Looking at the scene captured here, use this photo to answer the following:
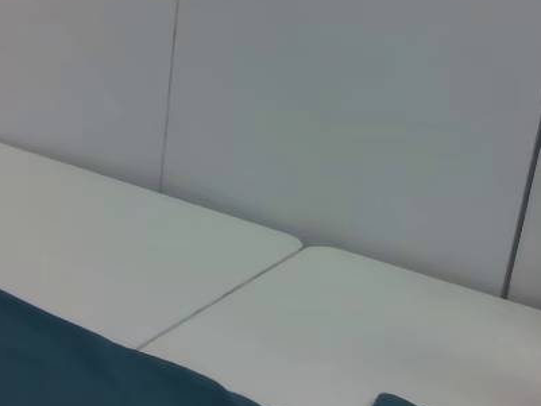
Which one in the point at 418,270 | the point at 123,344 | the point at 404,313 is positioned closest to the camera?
the point at 123,344

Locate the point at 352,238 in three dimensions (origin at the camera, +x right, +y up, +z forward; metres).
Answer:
(0.083, -0.036, 0.842)

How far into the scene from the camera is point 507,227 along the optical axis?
77.3 centimetres

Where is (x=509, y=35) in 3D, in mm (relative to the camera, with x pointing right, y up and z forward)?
(209, 148, 737)

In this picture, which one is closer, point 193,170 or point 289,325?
point 289,325

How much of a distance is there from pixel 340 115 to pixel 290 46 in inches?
3.42

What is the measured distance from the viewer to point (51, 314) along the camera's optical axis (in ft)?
1.94

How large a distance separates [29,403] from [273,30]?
0.48 metres

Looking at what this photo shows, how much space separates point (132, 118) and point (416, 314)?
0.41m

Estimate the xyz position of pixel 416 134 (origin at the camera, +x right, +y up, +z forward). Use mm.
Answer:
(138, 66, 792)

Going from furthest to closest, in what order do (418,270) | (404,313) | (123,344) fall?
1. (418,270)
2. (404,313)
3. (123,344)

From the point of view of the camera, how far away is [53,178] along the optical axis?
919mm

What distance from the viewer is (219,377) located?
0.56 meters

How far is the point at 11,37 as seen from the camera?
983mm

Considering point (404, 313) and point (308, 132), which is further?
point (308, 132)

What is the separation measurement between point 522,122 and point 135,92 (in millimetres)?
420

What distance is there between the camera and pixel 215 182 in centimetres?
90.4

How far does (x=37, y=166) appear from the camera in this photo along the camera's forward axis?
954 mm

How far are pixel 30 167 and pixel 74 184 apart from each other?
6.9 centimetres

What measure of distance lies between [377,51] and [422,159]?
0.11 meters

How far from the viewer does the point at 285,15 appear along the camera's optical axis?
0.83m

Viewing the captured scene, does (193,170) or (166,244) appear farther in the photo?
(193,170)

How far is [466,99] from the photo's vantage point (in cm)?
76.5
